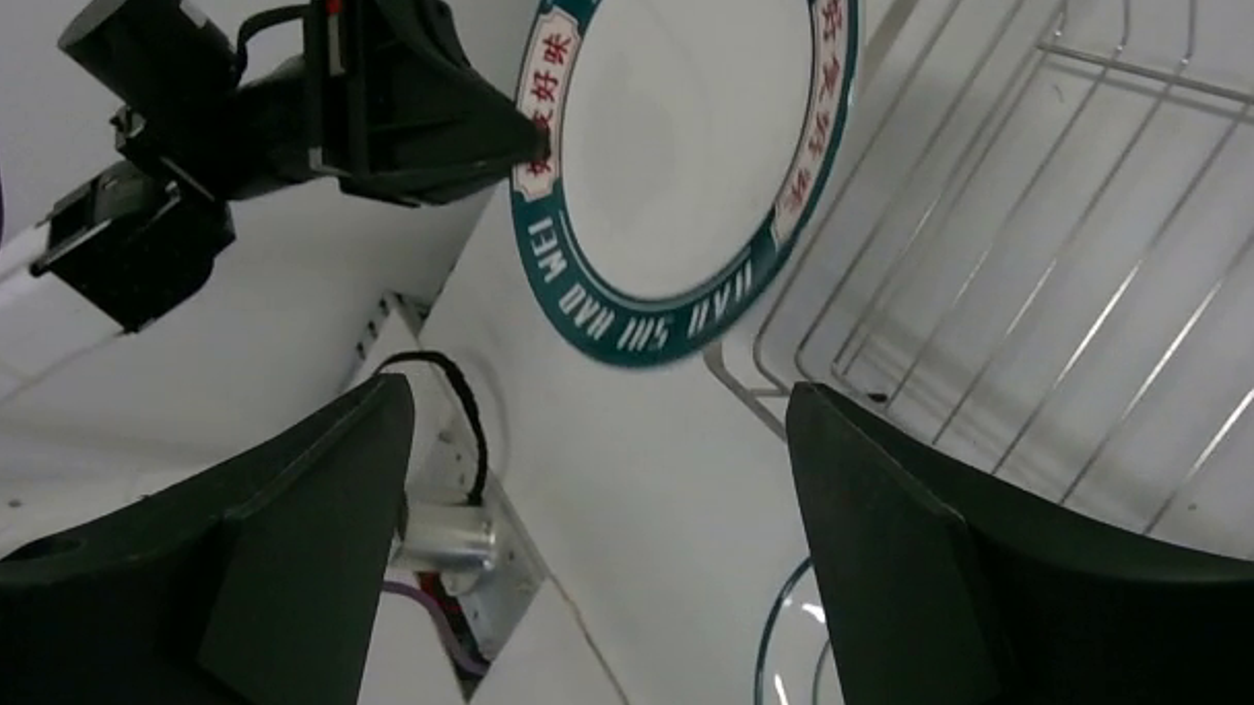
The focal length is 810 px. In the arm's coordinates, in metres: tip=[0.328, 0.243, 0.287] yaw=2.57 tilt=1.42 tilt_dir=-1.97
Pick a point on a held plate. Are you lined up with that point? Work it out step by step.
Held plate: at (687, 91)
Going straight down, the gripper lands at: (1133, 564)
Offset right in the image ≈ -0.030 m
Offset up in the image ≈ 0.135 m
Image right, in the arm's axes = (cos(yaw), sin(yaw)) = (cos(2.57), sin(2.57)) = (-0.841, 0.541)
Image up, in the arm's axes = (-sin(yaw), cos(yaw)) = (-0.541, -0.841)
Move = offset right · image right + offset up · image up = -0.030 · (-0.841, 0.541) + 0.135 · (-0.541, -0.841) = (-0.048, -0.130) m
Goal = tip + move = (0.328, 0.243) + (-0.048, -0.130) = (0.280, 0.113) m
Length of the move = √((-0.048)² + (-0.130)²) = 0.139 m
Lined up (within 0.02 m)? 0.139 ≥ 0.02, so no
